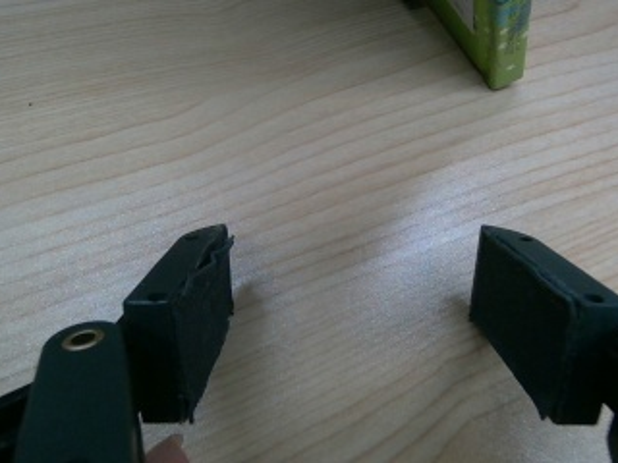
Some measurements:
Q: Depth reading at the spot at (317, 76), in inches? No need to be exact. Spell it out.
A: six inches
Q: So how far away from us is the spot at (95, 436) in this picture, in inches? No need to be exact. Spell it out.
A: two inches
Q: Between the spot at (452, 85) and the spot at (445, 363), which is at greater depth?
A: the spot at (452, 85)
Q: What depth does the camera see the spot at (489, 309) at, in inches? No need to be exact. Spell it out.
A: three inches
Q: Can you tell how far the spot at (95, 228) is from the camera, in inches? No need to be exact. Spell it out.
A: five inches
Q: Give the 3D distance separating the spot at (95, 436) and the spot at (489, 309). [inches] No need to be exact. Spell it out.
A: three inches
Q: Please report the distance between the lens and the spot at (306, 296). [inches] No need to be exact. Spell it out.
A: four inches
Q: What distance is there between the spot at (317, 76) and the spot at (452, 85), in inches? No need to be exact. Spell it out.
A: two inches
